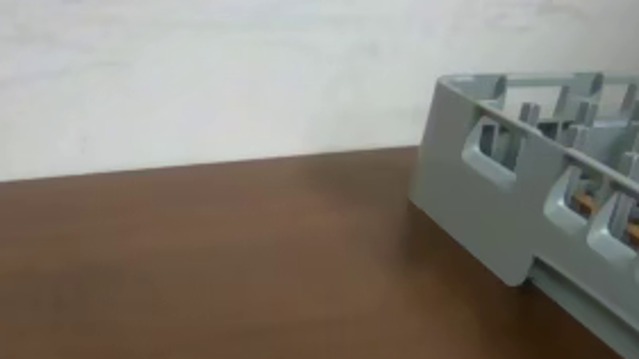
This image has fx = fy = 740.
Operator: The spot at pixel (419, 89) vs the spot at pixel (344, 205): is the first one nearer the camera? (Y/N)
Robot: N.
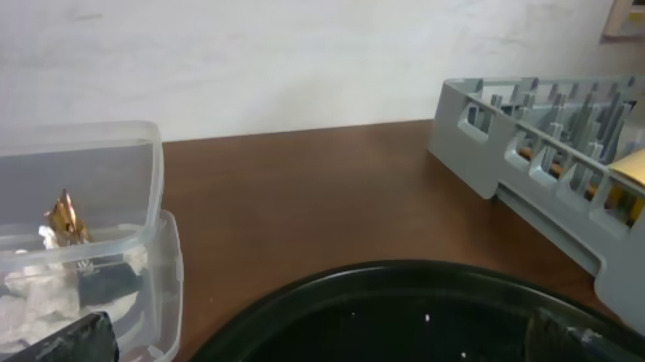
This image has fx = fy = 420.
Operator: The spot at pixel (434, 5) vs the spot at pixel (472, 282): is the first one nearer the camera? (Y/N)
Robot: N.
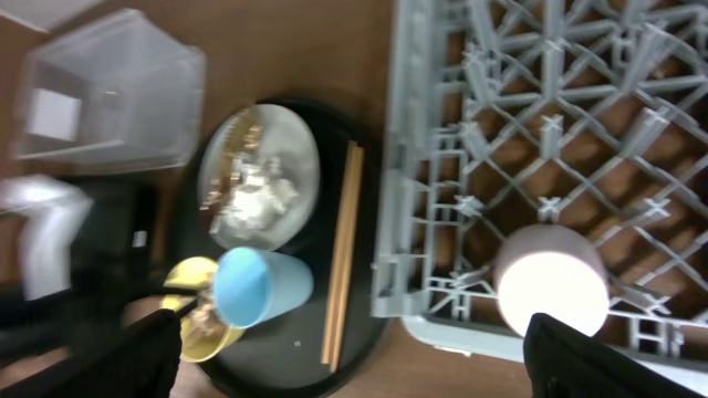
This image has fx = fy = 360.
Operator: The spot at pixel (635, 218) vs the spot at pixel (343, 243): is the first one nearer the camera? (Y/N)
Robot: Y.
